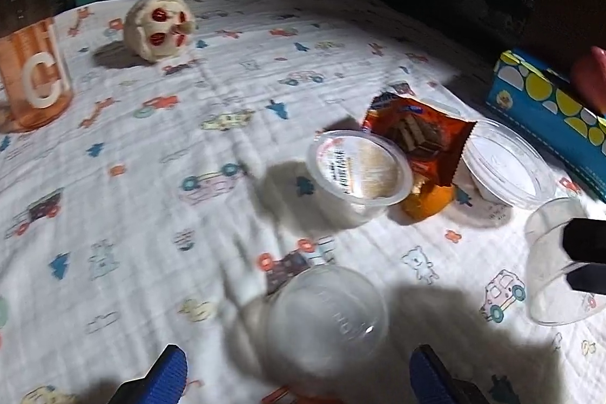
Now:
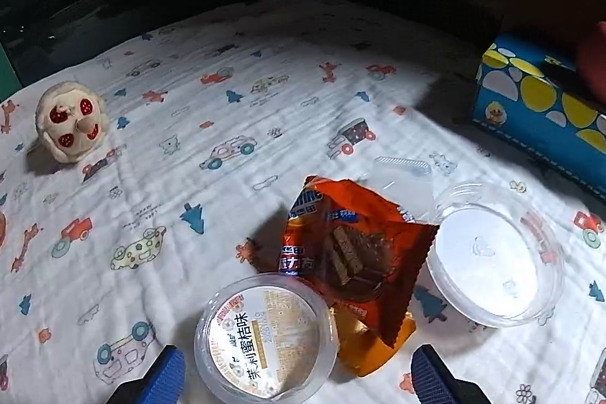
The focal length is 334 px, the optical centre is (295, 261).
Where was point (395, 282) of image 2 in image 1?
[448, 151]
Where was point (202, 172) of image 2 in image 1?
[282, 85]
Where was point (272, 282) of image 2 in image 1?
[362, 136]
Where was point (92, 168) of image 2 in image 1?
[173, 68]
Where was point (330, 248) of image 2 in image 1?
[401, 128]
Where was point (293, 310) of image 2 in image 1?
[378, 156]
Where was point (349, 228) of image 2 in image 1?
[416, 116]
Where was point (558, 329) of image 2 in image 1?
hidden
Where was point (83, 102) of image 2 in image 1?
[181, 13]
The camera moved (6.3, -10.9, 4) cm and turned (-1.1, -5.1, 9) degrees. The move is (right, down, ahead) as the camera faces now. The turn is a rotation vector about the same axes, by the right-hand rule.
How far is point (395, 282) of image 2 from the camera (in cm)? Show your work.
Same point in image 1: (448, 151)
Lens distortion: too large to triangulate
Depth by eye ≈ 15.6 cm
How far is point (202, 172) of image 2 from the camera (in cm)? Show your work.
Same point in image 1: (282, 85)
Lens distortion: too large to triangulate
Depth by eye ≈ 26.4 cm
